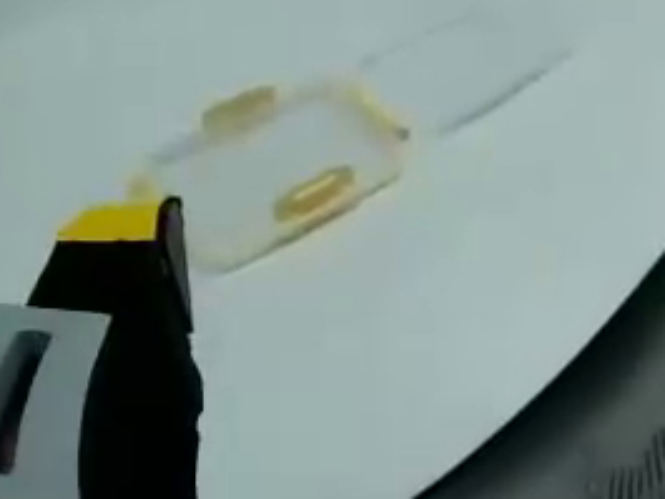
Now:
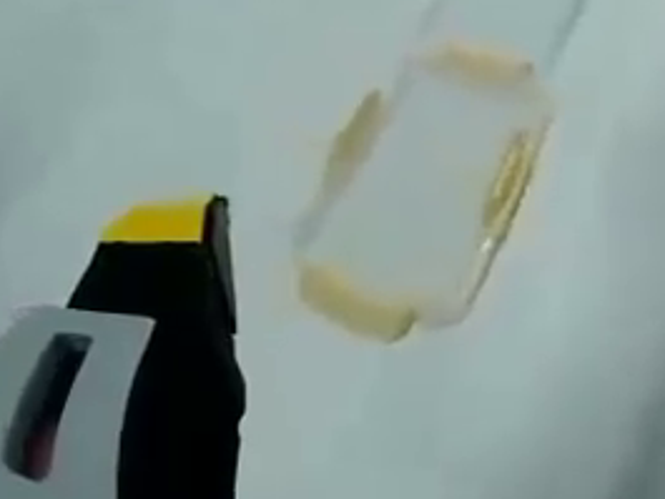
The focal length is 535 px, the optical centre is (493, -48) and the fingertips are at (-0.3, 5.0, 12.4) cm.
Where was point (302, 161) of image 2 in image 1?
[190, 108]
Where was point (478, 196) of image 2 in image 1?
[279, 191]
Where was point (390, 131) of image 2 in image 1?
[269, 126]
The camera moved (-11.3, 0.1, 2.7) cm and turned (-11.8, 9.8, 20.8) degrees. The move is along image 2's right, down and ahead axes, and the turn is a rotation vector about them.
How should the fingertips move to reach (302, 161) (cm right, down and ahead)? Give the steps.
In image 1: (190, 108)
Lens distortion: too large to triangulate
Estimated depth ≈ 30.8 cm
Right of the camera ≈ -12.2 cm
Down from the camera ≈ 13.4 cm
From the fingertips = (right, down, depth) − fingertips = (-12.2, 13.4, 30.8) − (-0.3, 5.0, 12.4) = (-11.9, 8.4, 18.4) cm
Is that point where the fingertips would close? no
